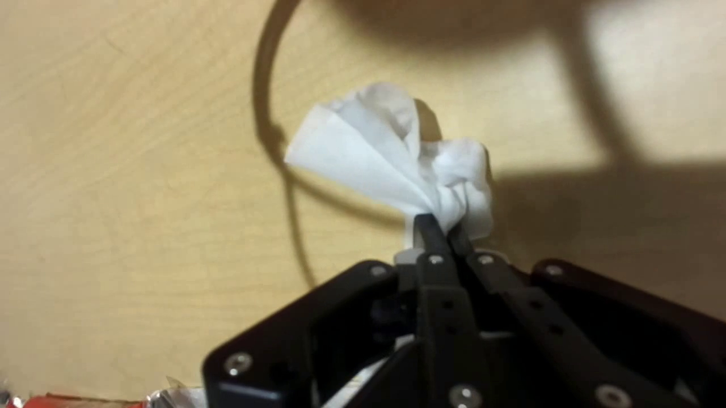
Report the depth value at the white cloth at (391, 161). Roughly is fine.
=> Roughly 16 centimeters.
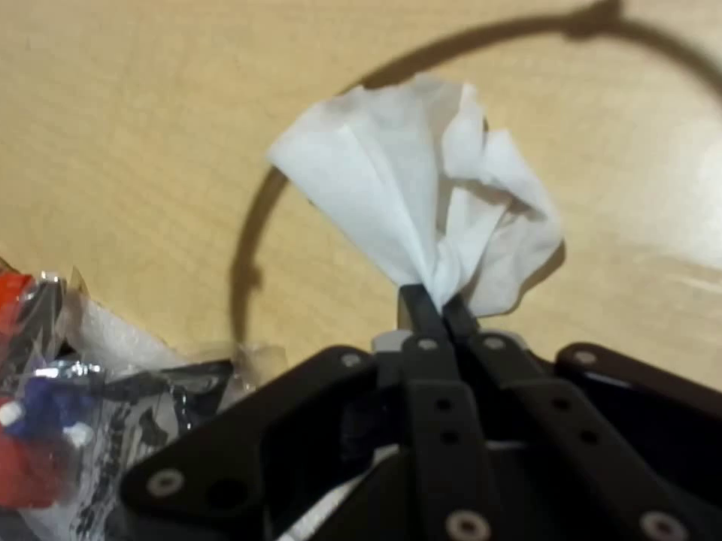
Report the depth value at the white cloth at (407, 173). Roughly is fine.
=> Roughly 15 centimeters.
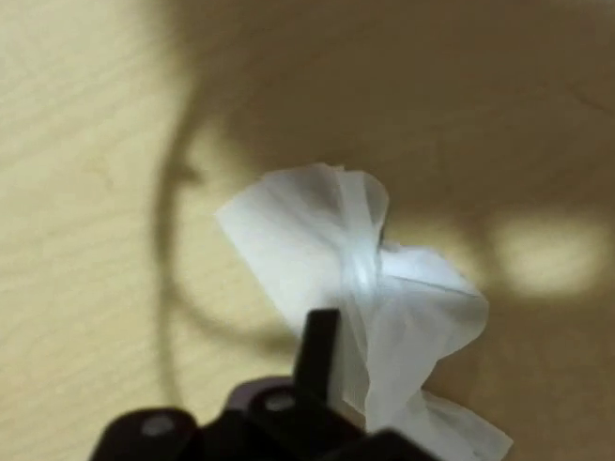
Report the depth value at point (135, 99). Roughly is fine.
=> Roughly 33 centimeters.
